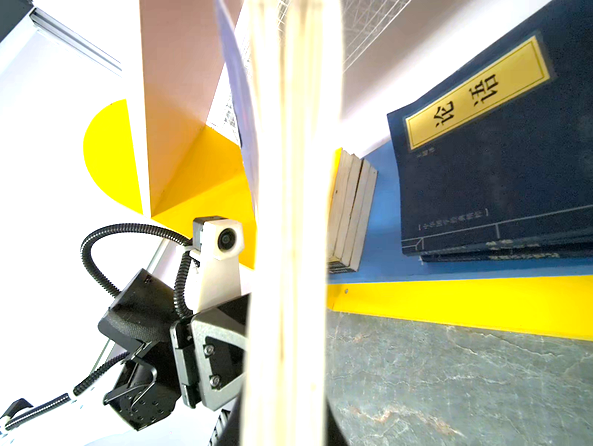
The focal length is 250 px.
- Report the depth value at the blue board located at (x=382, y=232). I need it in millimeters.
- 304 millimeters
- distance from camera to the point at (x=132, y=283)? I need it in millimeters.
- 248 millimeters
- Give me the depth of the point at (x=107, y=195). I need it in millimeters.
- 361 millimeters
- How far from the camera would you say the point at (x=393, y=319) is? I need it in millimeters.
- 418 millimeters
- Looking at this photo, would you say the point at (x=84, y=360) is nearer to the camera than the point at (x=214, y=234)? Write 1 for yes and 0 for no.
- 0
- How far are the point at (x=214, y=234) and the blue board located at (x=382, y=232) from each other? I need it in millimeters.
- 194 millimeters
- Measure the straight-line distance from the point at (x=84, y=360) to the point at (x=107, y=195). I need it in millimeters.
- 526 millimeters
